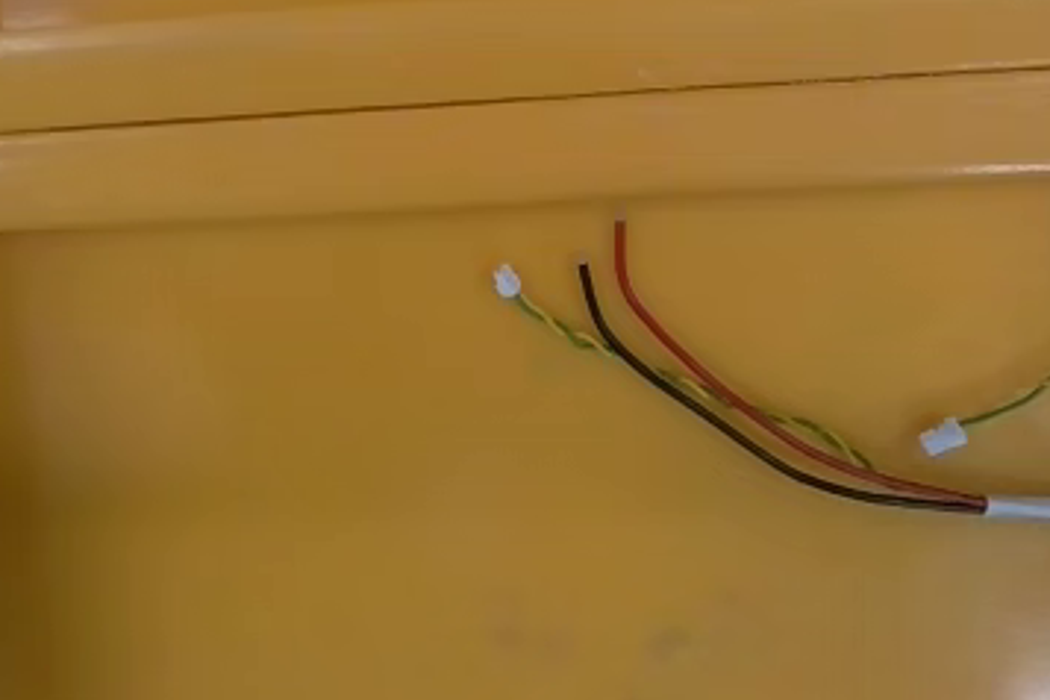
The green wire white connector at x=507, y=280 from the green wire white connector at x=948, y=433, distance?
9.5 cm

